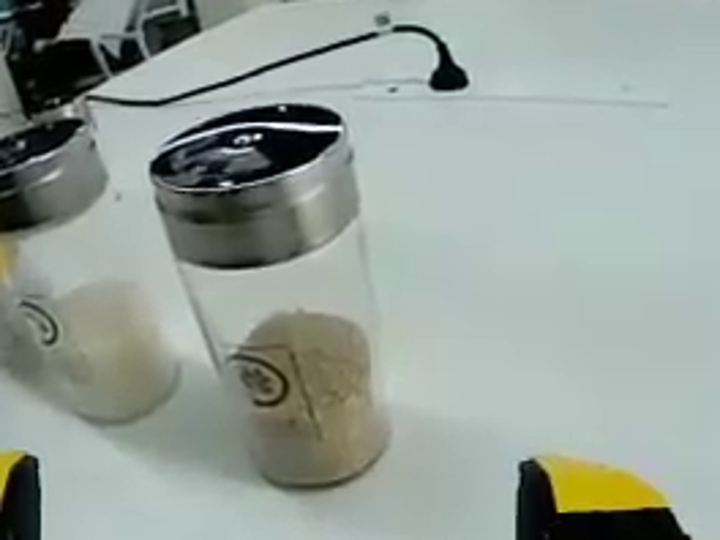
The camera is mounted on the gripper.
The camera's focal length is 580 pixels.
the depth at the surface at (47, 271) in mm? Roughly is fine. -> 182mm.
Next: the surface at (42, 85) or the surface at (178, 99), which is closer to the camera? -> The surface at (178, 99).
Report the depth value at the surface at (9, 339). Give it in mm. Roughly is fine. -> 255mm.
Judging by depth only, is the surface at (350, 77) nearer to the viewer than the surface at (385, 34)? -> Yes.
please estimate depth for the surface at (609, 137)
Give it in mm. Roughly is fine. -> 385mm.
